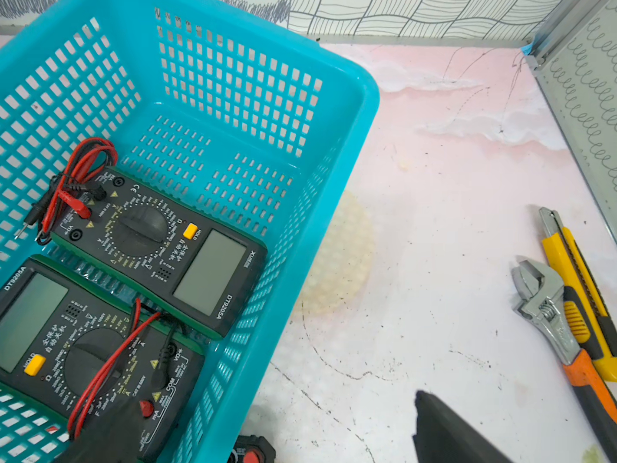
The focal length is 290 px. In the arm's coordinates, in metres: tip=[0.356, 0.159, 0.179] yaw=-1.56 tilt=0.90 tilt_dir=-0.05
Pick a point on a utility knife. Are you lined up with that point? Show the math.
Utility knife: at (582, 298)
Spot straight below the gripper: (261, 399)
Error right in the picture ≈ 0.298 m
Error up in the picture ≈ 0.081 m
Picture right, in the arm's axes = (cos(yaw), sin(yaw)) = (cos(-1.56), sin(-1.56)) = (0.011, -1.000)
Picture up, in the arm's axes = (-sin(yaw), cos(yaw)) = (1.000, 0.011)
Move = error right × picture right + error up × picture up = 0.298 × (0.011, -1.000) + 0.081 × (1.000, 0.011) = (0.084, -0.297) m
New position = tip + move = (0.356, 0.159) + (0.084, -0.297) = (0.440, -0.138) m
Distance to move = √(0.084² + (-0.297)²) = 0.309 m
Lined up (within 0.02 m)? 0.309 ≥ 0.02, so no
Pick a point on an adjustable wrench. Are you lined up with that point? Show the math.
Adjustable wrench: at (551, 316)
Spot straight below the gripper: (261, 399)
Error right in the picture ≈ 0.269 m
Error up in the picture ≈ 0.066 m
Picture right, in the arm's axes = (cos(yaw), sin(yaw)) = (cos(-1.56), sin(-1.56)) = (0.011, -1.000)
Picture up, in the arm's axes = (-sin(yaw), cos(yaw)) = (1.000, 0.011)
Move = error right × picture right + error up × picture up = 0.269 × (0.011, -1.000) + 0.066 × (1.000, 0.011) = (0.069, -0.268) m
New position = tip + move = (0.356, 0.159) + (0.069, -0.268) = (0.425, -0.109) m
Distance to move = √(0.069² + (-0.268)²) = 0.277 m
Lined up (within 0.02 m)? 0.277 ≥ 0.02, so no
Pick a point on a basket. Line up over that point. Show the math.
Basket: at (369, 109)
Spot straight below the gripper: (261, 399)
Error right in the picture ≈ 0.074 m
Error up in the picture ≈ 0.184 m
Picture right, in the arm's axes = (cos(yaw), sin(yaw)) = (cos(-1.56), sin(-1.56)) = (0.011, -1.000)
Picture up, in the arm's axes = (-sin(yaw), cos(yaw)) = (1.000, 0.011)
Move = error right × picture right + error up × picture up = 0.074 × (0.011, -1.000) + 0.184 × (1.000, 0.011) = (0.185, -0.072) m
New position = tip + move = (0.356, 0.159) + (0.185, -0.072) = (0.541, 0.087) m
Distance to move = √(0.185² + (-0.072)²) = 0.199 m
Lined up already (within 0.02 m)? 0.199 ≥ 0.02, so no
